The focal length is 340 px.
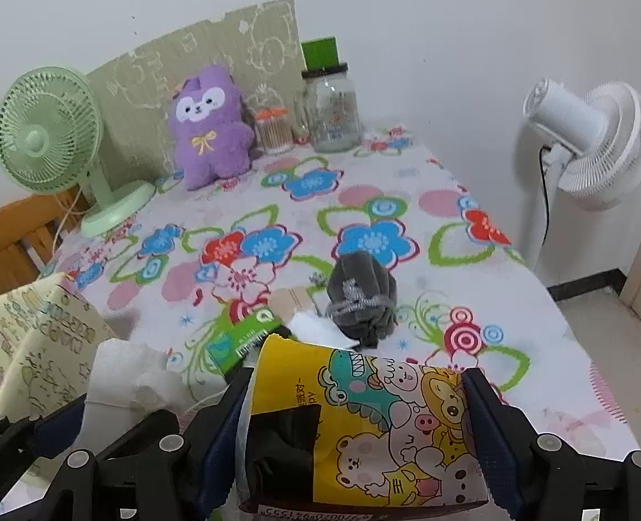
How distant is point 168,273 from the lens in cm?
36.7

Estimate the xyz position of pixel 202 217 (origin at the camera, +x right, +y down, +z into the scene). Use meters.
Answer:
(-0.165, -0.061, 0.459)

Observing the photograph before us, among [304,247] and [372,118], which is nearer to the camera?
[304,247]

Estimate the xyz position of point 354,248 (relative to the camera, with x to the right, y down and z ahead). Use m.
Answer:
(0.032, -0.011, 0.327)

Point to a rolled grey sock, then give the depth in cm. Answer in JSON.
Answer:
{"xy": [360, 297], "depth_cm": 21.5}

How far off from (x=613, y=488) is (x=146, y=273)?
0.440m

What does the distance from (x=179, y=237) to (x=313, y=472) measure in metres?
0.408

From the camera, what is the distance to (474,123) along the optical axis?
652 millimetres

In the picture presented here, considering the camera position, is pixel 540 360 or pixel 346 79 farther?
pixel 346 79

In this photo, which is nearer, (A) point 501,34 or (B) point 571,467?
(B) point 571,467

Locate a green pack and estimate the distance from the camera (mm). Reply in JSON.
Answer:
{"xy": [243, 341], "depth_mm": 215}

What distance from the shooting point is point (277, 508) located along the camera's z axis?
0.233ft

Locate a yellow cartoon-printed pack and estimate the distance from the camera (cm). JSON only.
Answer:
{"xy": [380, 434], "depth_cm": 8.4}

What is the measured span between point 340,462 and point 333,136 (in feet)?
1.658

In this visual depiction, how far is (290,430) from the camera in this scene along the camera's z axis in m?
0.080

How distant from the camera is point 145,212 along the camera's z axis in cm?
54.4

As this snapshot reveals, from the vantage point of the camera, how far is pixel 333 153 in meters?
0.538

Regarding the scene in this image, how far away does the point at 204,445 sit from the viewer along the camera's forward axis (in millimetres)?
73

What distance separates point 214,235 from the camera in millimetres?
409

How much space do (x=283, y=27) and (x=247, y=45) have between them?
0.074m
